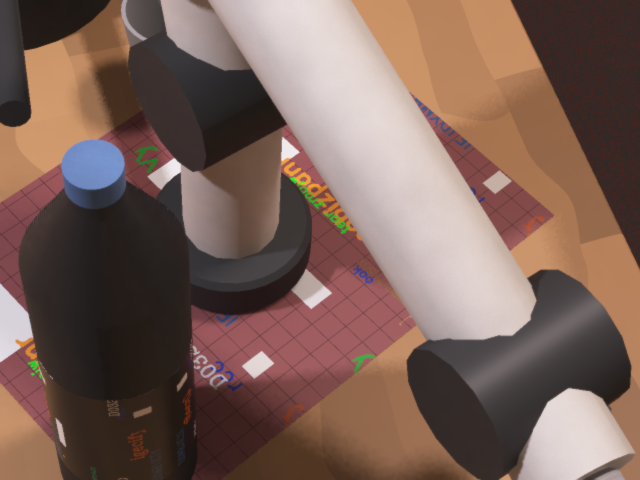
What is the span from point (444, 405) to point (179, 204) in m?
0.293

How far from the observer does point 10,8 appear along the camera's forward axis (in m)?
1.062

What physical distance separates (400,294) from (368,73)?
0.123 m

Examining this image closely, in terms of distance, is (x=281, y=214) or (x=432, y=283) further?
(x=281, y=214)

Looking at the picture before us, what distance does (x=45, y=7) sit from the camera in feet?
3.857

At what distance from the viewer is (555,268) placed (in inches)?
43.96

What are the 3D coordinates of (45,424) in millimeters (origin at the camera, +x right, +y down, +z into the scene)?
(-177, 119, 1031)

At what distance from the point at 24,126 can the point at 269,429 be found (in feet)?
0.998

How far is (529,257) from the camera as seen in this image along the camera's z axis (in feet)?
3.677

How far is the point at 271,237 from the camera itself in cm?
107.3

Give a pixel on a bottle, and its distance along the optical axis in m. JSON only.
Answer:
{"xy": [112, 323], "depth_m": 0.804}

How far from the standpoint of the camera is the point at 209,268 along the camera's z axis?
1.062 metres

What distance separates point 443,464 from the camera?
102.8 cm

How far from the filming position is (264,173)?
3.286 feet

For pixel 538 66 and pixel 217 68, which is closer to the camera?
pixel 217 68

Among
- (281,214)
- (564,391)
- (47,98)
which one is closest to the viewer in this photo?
(564,391)

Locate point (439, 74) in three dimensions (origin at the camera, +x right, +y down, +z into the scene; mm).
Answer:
(91, -125, 1210)

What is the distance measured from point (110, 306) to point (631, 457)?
29.5 centimetres
